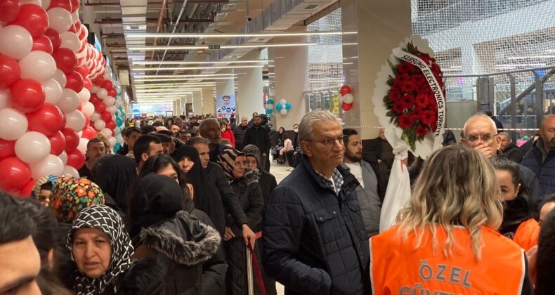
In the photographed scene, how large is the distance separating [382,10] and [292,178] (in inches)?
362

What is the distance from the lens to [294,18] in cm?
1263

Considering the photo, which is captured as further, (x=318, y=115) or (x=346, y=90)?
(x=346, y=90)

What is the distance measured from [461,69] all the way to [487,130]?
7494 millimetres

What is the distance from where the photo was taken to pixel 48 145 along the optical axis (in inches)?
179

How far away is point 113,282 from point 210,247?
46 centimetres

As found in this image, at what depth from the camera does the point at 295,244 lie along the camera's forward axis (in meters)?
2.46

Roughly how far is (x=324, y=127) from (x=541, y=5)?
7.38 metres

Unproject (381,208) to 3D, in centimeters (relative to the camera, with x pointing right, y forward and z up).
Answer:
(61, 384, -36)

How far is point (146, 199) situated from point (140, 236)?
16 cm

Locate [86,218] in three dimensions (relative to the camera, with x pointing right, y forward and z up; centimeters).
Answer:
(-66, 223, -24)

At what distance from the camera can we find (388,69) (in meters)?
4.14

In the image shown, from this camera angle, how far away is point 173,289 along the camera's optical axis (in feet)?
7.97

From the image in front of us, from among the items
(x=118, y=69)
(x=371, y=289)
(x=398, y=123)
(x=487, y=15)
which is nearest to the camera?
(x=371, y=289)

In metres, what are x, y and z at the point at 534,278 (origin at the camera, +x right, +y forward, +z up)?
(0.81, 2.05, -0.41)

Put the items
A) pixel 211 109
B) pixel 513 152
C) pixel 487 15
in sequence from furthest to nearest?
pixel 211 109 > pixel 487 15 > pixel 513 152

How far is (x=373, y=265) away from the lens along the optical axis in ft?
6.33

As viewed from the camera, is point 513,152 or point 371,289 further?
point 513,152

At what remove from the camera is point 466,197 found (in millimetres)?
1859

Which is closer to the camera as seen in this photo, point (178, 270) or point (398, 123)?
point (178, 270)

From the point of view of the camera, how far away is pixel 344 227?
2.49 meters

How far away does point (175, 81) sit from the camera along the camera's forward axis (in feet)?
123

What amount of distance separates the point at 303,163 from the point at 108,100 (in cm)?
817
